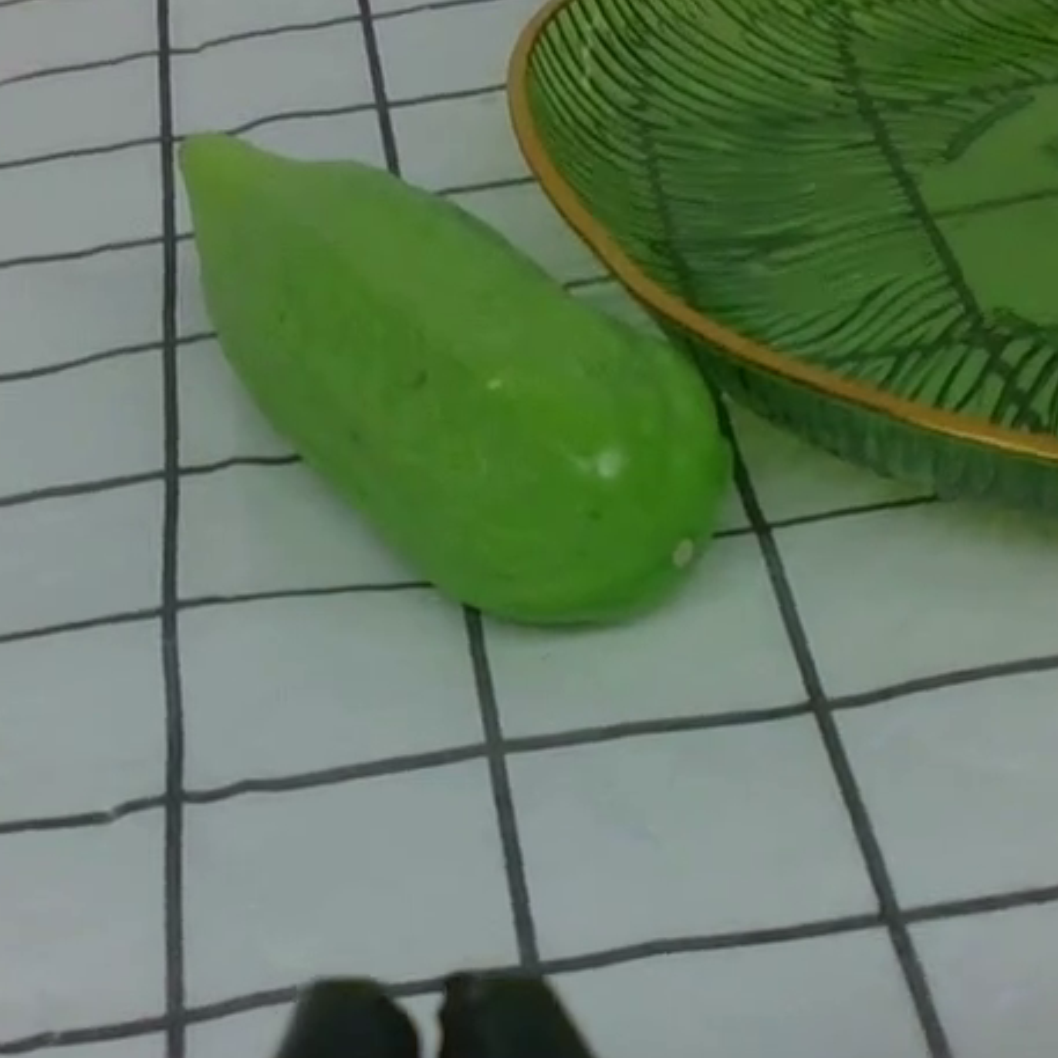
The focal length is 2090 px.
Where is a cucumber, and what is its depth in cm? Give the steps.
Location: (498, 417)
Opposite edges: (343, 498), (510, 245)
Apparent span = √((510 - 343)² + (498 - 245)²) = 303 px
Real span ≈ 4.8 cm
Depth = focal length × real span / apparent span = 2090 × 4.8 / 303 = 33.1 cm
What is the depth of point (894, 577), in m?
0.323
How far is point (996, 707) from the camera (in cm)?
30.1
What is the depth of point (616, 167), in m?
0.396
